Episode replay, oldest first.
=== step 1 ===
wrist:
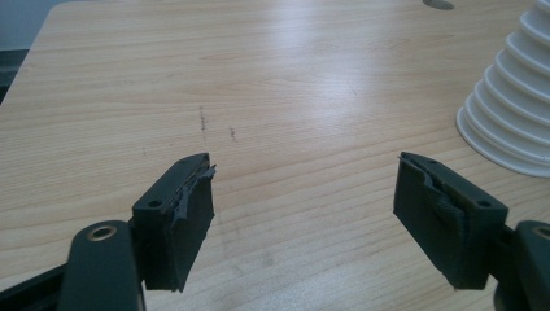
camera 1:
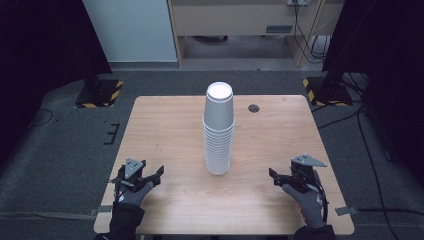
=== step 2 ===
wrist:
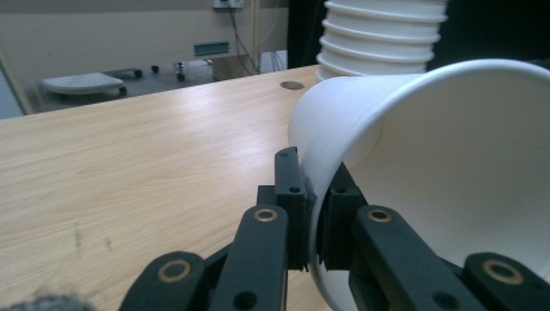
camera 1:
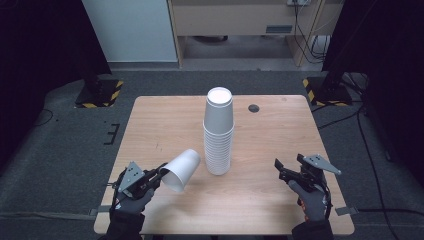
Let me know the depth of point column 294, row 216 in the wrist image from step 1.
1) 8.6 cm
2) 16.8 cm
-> 2) 16.8 cm
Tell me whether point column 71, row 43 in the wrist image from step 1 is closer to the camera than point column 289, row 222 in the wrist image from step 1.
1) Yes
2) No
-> 2) No
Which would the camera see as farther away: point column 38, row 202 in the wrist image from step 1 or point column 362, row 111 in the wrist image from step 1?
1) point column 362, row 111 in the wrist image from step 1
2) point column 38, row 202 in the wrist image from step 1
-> 1) point column 362, row 111 in the wrist image from step 1
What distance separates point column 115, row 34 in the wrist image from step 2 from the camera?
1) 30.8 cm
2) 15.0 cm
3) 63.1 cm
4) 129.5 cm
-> 4) 129.5 cm
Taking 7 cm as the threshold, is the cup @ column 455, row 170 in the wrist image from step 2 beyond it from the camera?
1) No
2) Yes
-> 2) Yes
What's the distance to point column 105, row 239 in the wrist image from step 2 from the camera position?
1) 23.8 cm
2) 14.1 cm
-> 1) 23.8 cm
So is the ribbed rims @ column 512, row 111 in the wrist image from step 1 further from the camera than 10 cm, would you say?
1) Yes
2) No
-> 1) Yes
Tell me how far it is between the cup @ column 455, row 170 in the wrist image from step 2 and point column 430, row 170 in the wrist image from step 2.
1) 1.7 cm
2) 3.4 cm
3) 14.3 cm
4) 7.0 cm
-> 1) 1.7 cm
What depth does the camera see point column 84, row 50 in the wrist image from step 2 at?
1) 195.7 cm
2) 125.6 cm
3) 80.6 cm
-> 2) 125.6 cm
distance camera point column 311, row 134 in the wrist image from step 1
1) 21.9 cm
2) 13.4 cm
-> 1) 21.9 cm
